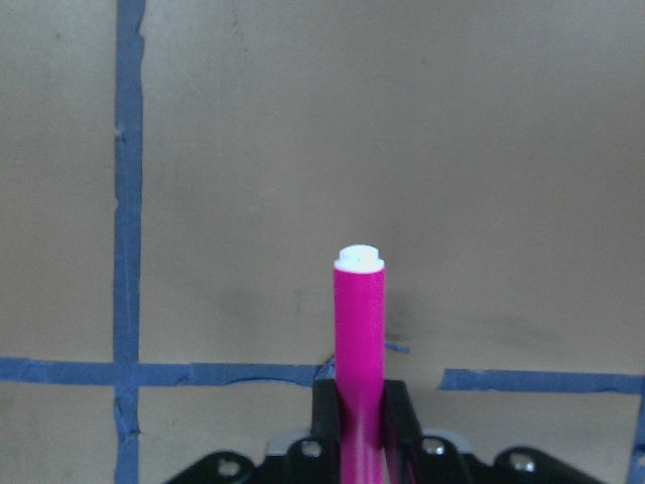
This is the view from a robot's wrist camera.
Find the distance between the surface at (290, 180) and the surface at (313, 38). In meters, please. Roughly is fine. About 0.06 m.
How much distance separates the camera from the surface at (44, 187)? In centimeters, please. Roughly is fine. About 19 cm.
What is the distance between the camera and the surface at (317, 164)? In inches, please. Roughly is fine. About 8 in.
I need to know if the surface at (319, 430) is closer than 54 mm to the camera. No.
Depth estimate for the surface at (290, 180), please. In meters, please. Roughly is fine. About 0.20 m.
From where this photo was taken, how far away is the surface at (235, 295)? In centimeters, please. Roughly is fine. About 21 cm.
